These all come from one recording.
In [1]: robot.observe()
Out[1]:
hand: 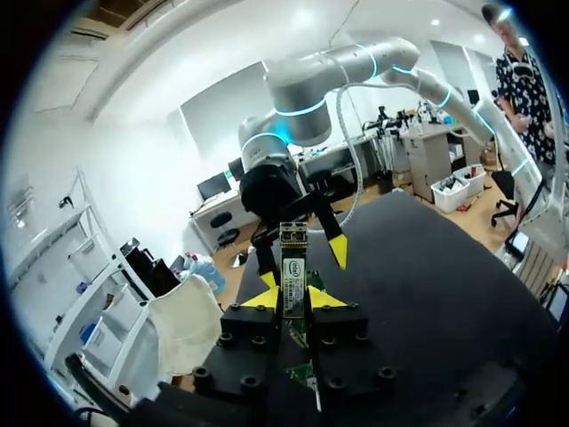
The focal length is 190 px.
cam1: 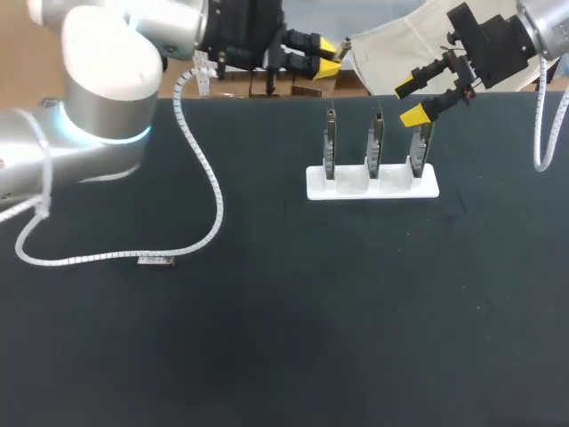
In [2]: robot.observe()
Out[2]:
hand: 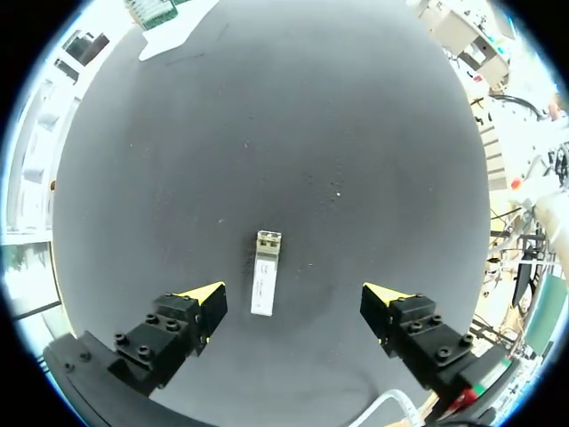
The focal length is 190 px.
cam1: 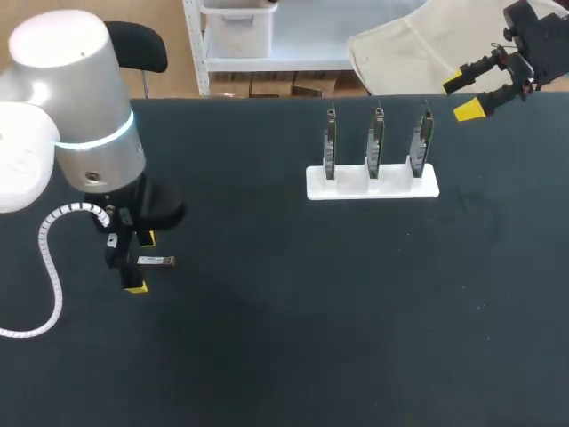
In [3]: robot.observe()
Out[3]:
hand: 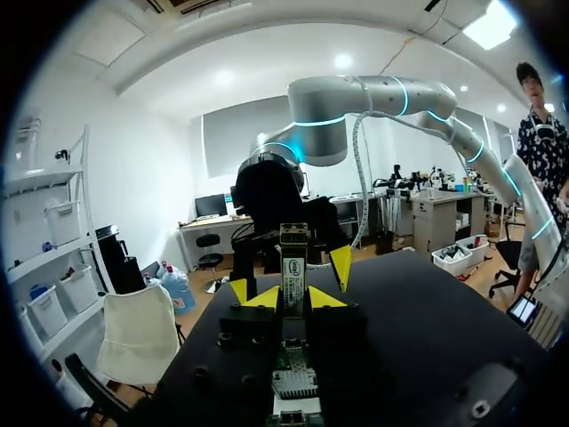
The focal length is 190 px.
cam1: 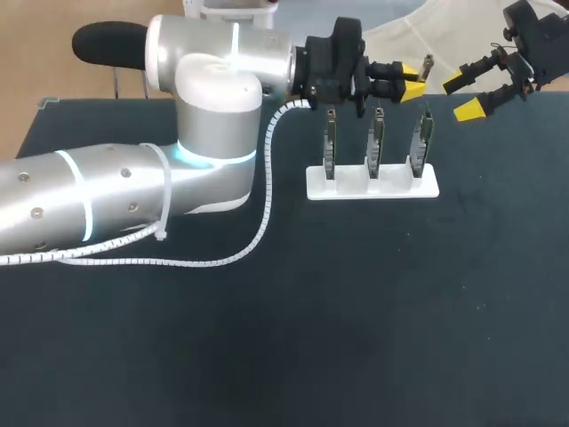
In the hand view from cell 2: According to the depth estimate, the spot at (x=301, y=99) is 0.4 ft from the camera.
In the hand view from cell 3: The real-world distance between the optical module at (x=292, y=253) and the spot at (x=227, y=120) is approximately 11.0 ft.
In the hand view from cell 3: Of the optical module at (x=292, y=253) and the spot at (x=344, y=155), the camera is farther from the spot at (x=344, y=155).
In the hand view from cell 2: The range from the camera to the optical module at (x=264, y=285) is 0.4 ft.
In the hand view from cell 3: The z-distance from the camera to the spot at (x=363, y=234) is 9.3 ft.
